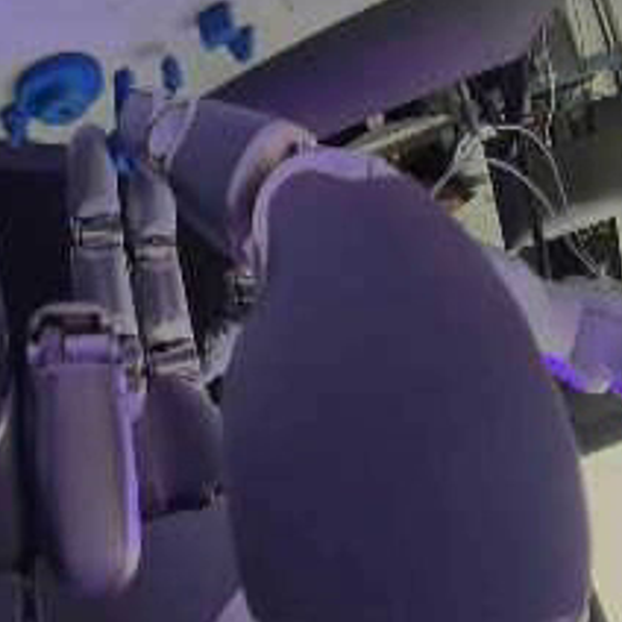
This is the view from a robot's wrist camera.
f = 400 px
For pixel <532, 22> and pixel <503, 89>, whose distance to the camera is larger?
Answer: Comparing pixel <503, 89> and pixel <532, 22>, the more distant object is pixel <503, 89>.
Work out how far pixel <148, 60> is from the camera's viewpoint.
Answer: From where the picture was taken, pixel <148, 60> is about 9.3 inches away.
how far is pixel <148, 60> from pixel <124, 33> in real life
Answer: A straight line from pixel <124, 33> to pixel <148, 60> would be 1.6 inches long.
Check which of pixel <124, 33> and pixel <397, 24> is farther from the camera.
Answer: Of pixel <124, 33> and pixel <397, 24>, the one sitting further away is pixel <397, 24>.
How far off is pixel <1, 10> from whoever took this picture?
Answer: Relative to the camera, pixel <1, 10> sits at a depth of 4.9 inches.
Please determine how far apart pixel <397, 24> and pixel <1, 10> are.
Answer: The distance from pixel <397, 24> to pixel <1, 10> is 13.5 inches.
